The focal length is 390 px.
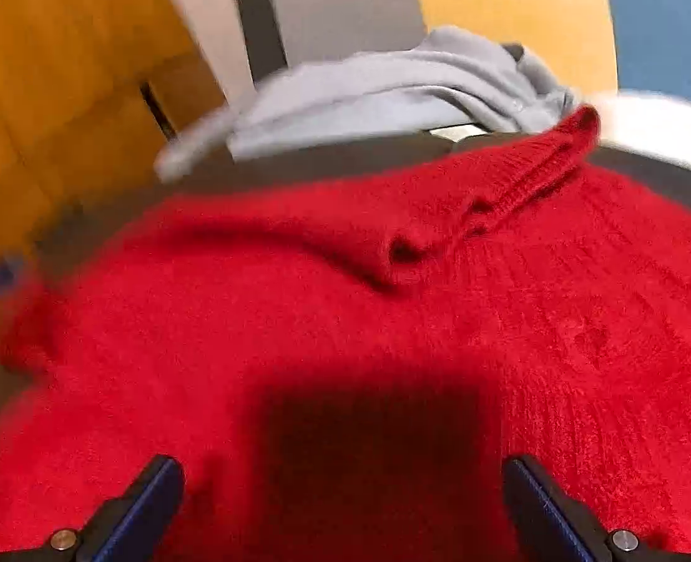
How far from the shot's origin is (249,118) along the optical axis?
2.432ft

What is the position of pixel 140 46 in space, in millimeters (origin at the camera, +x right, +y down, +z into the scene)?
(-675, -831, 988)

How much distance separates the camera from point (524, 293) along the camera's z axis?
0.173 metres

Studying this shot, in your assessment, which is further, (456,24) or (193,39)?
(193,39)

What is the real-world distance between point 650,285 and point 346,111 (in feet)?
1.815

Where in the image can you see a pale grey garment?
[392, 86]

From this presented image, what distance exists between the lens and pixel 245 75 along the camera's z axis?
50.03 inches

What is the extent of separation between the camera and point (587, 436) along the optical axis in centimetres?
11.3

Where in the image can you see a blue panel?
(680,11)

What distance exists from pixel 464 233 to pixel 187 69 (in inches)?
54.42

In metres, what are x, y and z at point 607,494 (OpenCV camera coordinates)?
(0.092, 0.069, 0.094)

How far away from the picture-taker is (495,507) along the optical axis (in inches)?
4.16

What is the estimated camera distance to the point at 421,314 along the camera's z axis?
0.591ft

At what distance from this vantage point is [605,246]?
181 mm

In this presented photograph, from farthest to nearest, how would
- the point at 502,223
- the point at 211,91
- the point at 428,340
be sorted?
the point at 211,91 → the point at 502,223 → the point at 428,340

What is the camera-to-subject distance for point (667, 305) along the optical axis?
139 mm

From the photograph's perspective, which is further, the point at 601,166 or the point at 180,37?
the point at 180,37

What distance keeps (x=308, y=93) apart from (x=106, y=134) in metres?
0.707

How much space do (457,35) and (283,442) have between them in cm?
75.2
